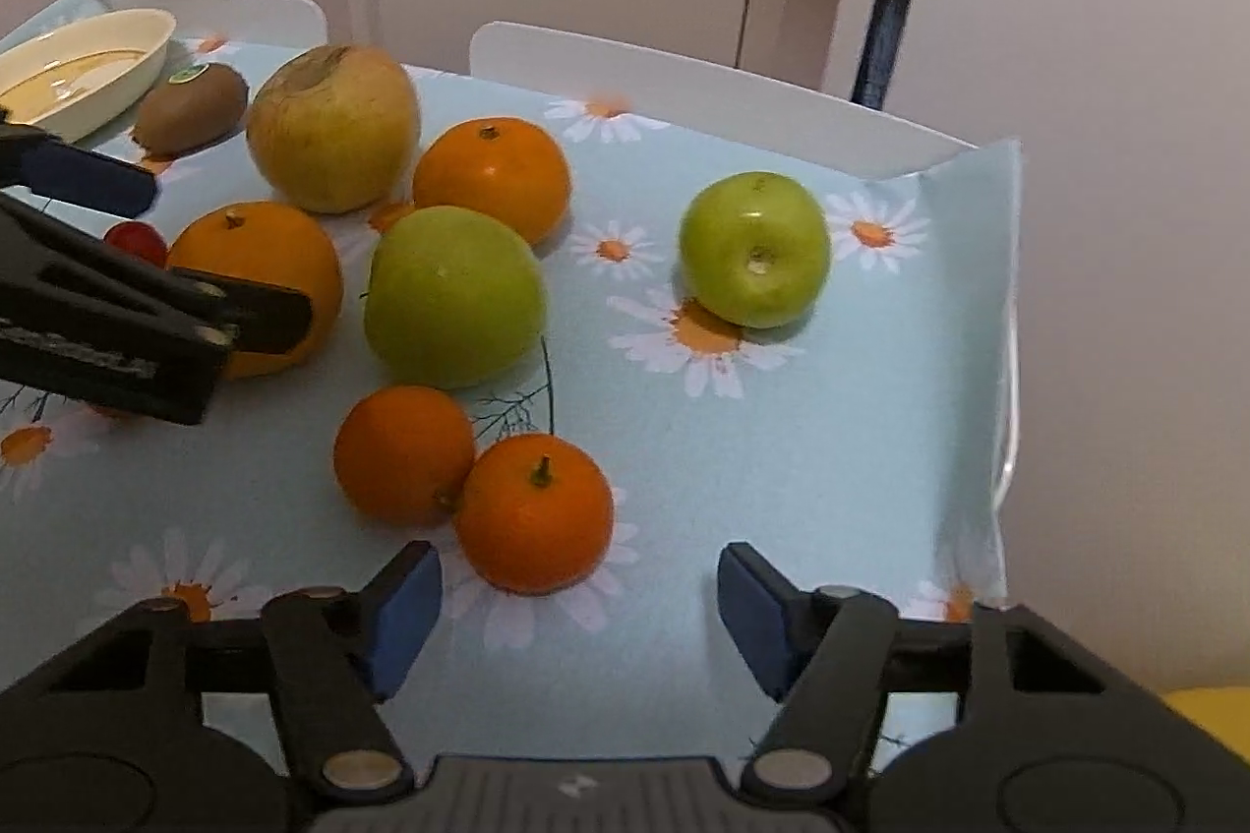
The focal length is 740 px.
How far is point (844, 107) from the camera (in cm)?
30.3
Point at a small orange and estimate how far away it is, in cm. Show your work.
Position in the image: (536, 517)
Edge pixels: (510, 592), (562, 440)
Span in pixels = sqrt((562 - 510)^2 + (592 - 440)^2) = 161 px
Real span ≈ 3.9 cm
Depth = focal length * real span / span in pixels = 740 * 3.9 / 161 = 17.9 cm
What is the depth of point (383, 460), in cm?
17.7
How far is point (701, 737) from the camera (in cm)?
15.7
